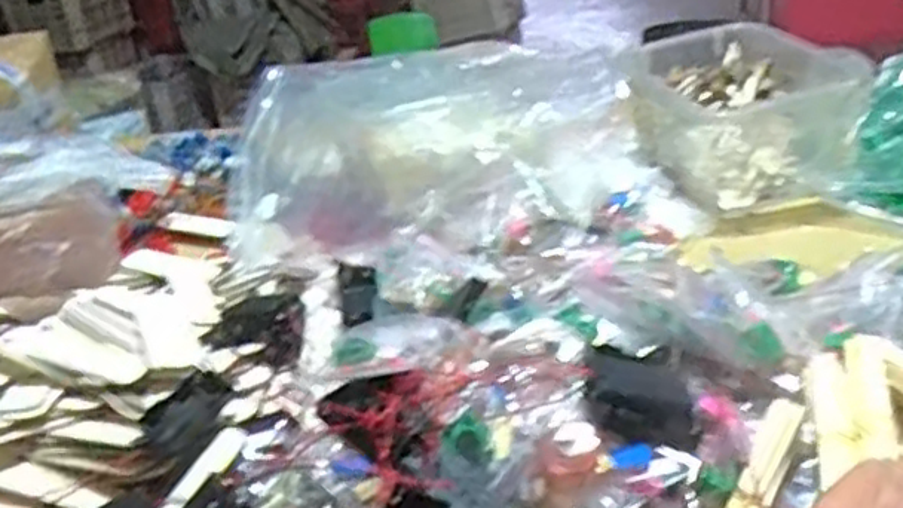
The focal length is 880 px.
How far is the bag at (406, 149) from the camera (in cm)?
87.1
